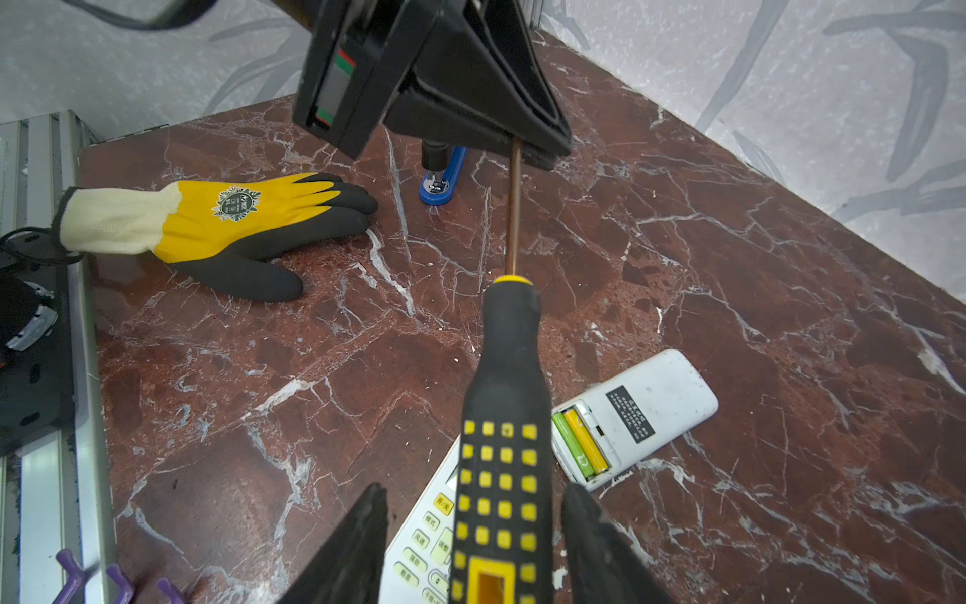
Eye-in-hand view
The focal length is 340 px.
Is the screwdriver less than 0.03 metres away from the gripper tips or not? Reply YES or NO.
Answer:
YES
